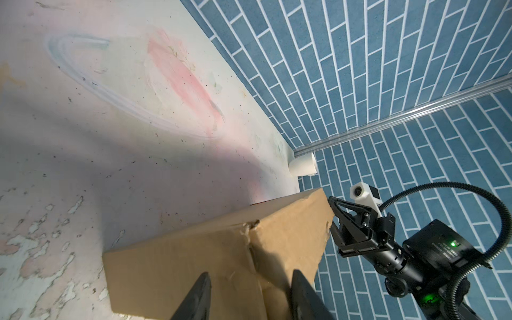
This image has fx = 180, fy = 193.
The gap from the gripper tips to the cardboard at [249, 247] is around 1.8 centimeters.
